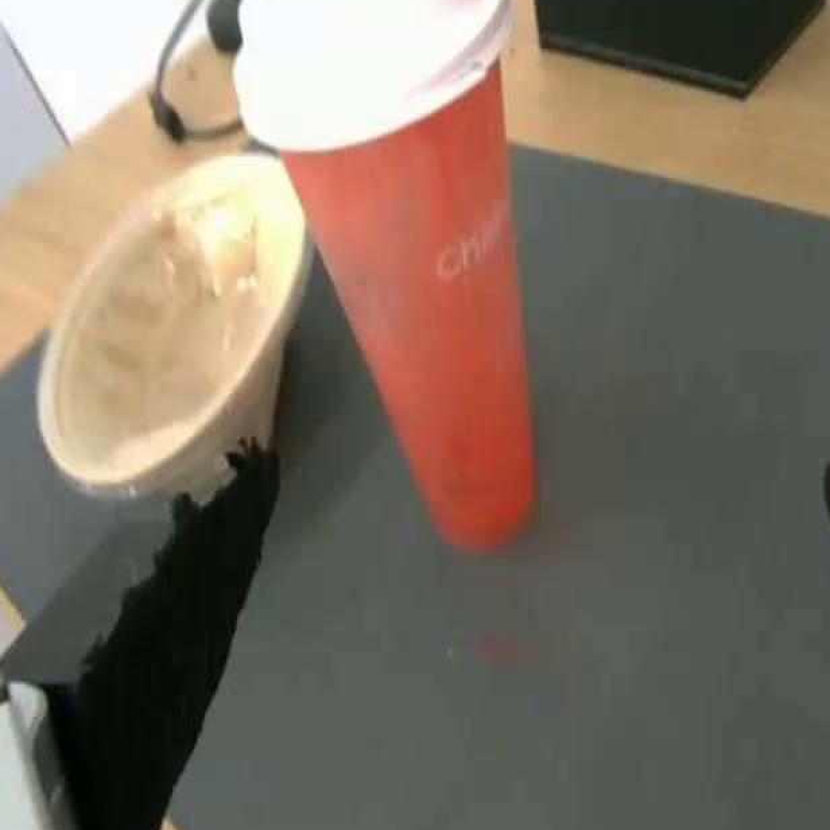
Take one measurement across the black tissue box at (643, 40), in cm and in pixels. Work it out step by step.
True size ≈ 20.2 cm
Edge pixels: (540, 40), (791, 40)
Apparent size = 791 - 540 = 251 px
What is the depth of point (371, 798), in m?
0.27
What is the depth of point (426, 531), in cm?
33.5
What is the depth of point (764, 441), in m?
0.32
